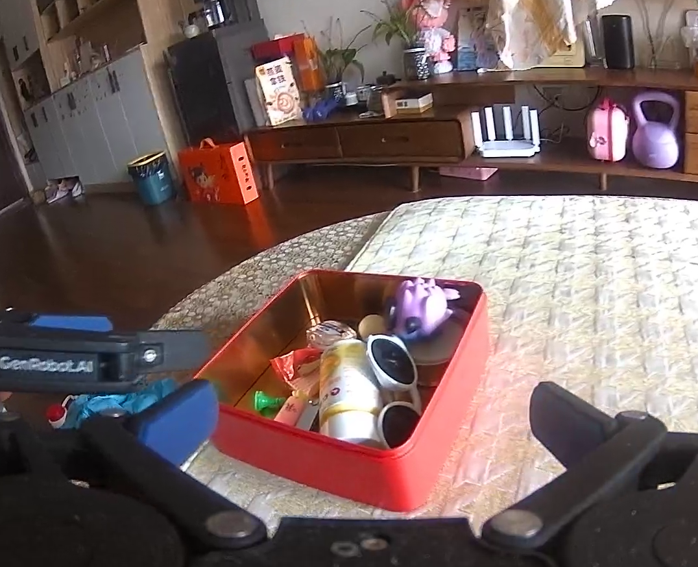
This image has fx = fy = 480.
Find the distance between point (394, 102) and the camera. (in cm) 187.6
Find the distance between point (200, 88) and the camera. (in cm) 237.8
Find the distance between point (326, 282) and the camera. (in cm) 46.3
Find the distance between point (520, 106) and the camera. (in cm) 173.7
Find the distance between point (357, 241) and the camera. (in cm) 65.8
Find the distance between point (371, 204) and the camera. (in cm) 203.0
